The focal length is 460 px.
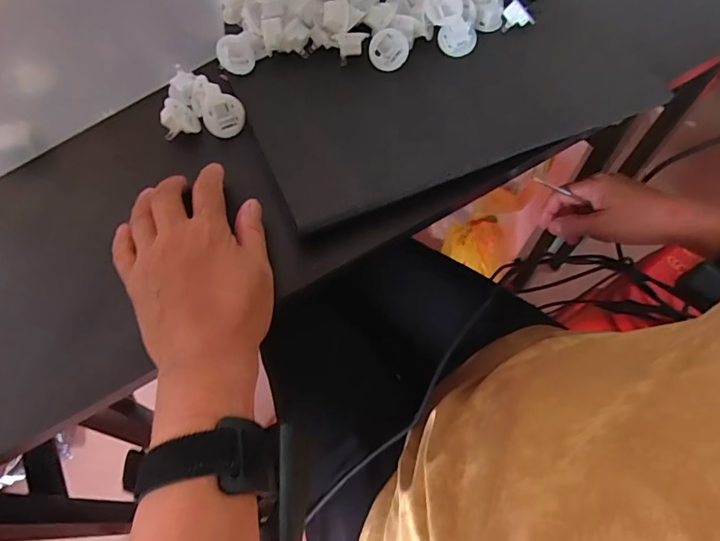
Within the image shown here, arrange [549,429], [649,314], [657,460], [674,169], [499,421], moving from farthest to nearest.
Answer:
1. [674,169]
2. [649,314]
3. [499,421]
4. [549,429]
5. [657,460]

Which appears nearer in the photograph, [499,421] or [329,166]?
[499,421]

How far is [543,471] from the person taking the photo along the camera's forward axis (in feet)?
0.730

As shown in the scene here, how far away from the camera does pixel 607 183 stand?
0.439 metres

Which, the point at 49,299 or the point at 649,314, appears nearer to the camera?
the point at 49,299

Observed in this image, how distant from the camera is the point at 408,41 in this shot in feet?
1.322

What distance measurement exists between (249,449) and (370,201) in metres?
0.186

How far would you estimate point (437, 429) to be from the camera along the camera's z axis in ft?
1.132

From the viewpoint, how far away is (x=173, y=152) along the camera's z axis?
1.243 ft

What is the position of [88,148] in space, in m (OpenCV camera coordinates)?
(-0.225, -0.101, 0.379)

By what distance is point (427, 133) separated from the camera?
1.193ft

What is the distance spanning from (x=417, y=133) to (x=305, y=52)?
5.54 inches

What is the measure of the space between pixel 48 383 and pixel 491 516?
0.903 feet

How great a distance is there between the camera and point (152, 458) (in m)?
0.220

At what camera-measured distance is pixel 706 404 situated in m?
0.189

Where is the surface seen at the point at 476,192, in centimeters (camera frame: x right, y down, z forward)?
(9.1, -6.1, 36.4)

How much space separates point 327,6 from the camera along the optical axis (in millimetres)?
393

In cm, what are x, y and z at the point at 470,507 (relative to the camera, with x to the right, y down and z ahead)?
(6.4, 13.7, 27.0)

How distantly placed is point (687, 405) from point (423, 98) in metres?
0.290

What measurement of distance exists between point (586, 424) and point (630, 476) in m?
0.066

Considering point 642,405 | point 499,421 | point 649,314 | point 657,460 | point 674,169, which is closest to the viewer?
point 657,460

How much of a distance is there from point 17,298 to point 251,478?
23.7 cm

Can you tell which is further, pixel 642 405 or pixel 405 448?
pixel 405 448
